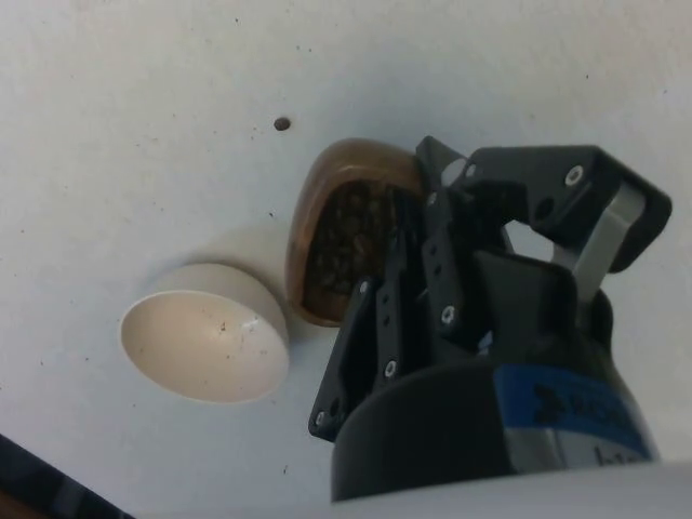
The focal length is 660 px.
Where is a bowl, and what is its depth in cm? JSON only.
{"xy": [208, 335], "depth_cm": 51.3}
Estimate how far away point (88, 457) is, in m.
0.68
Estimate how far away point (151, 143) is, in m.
0.41
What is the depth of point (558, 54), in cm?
34.5
